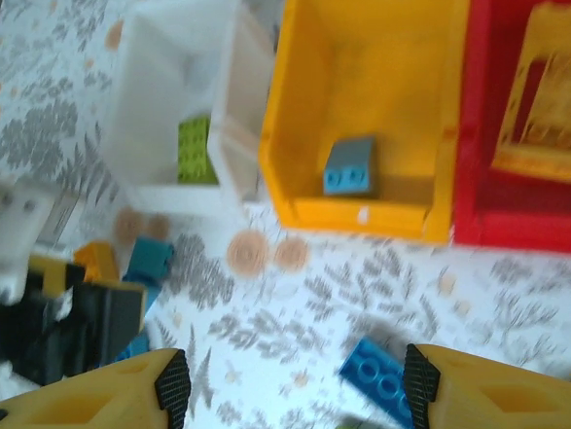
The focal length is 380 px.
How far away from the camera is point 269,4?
1.219 feet

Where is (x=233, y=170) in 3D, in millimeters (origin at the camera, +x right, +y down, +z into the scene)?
(-38, -33, 285)

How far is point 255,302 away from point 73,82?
37.5 cm

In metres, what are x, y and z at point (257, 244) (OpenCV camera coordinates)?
(-0.024, 0.026, 0.328)

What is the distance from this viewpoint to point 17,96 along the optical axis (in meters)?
0.524

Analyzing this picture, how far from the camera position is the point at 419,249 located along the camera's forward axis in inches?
10.74

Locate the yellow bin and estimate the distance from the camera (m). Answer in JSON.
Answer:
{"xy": [308, 103], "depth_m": 0.293}

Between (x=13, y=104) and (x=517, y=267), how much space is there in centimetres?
62.6

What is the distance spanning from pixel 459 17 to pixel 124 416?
24.4cm

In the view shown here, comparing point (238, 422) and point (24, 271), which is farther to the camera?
point (238, 422)

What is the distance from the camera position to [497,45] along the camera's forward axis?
0.270 meters

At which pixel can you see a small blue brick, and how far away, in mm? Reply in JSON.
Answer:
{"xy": [349, 165], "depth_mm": 265}

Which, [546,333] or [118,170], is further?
[118,170]

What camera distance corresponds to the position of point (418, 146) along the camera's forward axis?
0.283 meters

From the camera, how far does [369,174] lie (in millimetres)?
261

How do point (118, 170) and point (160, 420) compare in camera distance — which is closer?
point (160, 420)

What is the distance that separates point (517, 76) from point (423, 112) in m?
0.064

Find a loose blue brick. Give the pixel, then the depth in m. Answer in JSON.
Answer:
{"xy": [378, 376], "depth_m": 0.249}

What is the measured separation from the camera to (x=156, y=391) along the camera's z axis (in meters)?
0.074

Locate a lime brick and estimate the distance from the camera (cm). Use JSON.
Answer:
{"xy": [196, 147], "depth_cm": 34.6}

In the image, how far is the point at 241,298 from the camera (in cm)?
32.5

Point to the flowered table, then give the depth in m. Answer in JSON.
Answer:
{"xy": [289, 279], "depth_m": 0.310}

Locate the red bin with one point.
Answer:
[483, 132]
